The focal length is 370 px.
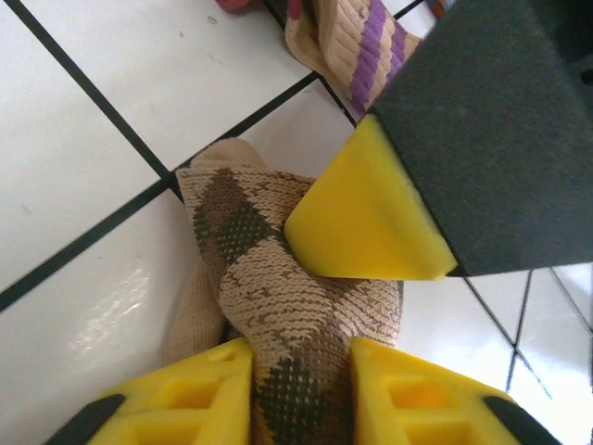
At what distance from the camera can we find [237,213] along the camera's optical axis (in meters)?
0.10

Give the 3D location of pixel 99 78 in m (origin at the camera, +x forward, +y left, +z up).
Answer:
(0.116, 0.062, 0.047)

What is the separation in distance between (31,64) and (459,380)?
13.7cm

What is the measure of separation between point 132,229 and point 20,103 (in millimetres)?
46

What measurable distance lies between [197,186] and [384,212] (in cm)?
6.0

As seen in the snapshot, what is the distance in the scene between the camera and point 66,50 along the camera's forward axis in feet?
0.37

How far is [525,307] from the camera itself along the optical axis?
247 mm

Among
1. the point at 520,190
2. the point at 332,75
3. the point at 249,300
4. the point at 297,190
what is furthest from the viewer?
the point at 332,75

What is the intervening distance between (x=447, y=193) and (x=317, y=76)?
0.446 feet

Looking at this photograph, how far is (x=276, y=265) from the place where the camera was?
8.9 cm

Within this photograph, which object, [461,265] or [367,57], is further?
[367,57]

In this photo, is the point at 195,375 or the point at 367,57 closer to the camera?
the point at 195,375

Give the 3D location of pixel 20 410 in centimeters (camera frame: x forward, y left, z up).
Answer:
(8.4, 6.4, -4.3)

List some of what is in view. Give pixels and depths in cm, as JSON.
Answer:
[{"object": "sock", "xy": [278, 278], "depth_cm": 8.7}]

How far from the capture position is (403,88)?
0.06 metres

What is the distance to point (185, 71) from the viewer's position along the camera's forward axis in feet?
0.45

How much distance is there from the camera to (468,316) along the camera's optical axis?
0.665ft

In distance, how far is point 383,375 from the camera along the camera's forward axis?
0.07m
